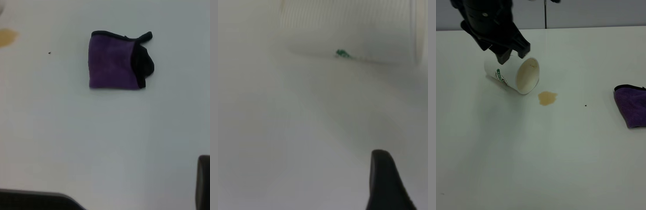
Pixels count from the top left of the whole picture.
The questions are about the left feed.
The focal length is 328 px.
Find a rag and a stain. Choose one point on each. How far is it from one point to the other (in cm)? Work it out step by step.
Rag: at (116, 60), depth ≈ 57.0 cm
Stain: at (4, 37), depth ≈ 60.7 cm
Gap in the image plane ≈ 21.2 cm
Depth gap = 60.7 − 57.0 = 3.7 cm
Straight-line distance = √(gap in the image plane² + depth gap²) = √(21.2² + 3.7²) = 21.5 cm
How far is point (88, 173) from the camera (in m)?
0.479
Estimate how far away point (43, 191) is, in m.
0.463
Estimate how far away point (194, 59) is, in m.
0.597
